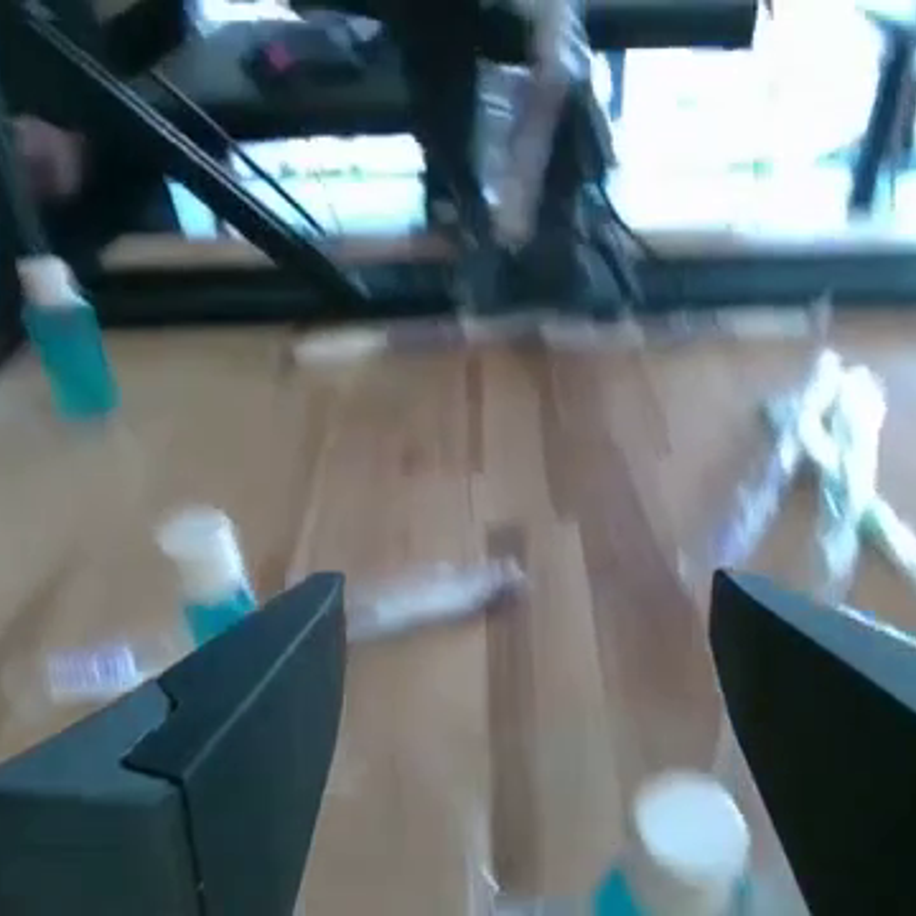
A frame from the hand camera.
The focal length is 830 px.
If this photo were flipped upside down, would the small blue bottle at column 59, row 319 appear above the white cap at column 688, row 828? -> No
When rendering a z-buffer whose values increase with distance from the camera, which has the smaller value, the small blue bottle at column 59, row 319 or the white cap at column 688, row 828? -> The white cap
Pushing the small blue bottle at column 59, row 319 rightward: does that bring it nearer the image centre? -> Yes
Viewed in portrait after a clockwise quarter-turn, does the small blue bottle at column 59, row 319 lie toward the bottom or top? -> Top
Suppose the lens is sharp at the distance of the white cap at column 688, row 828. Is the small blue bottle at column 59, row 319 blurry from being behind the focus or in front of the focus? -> Behind the focus
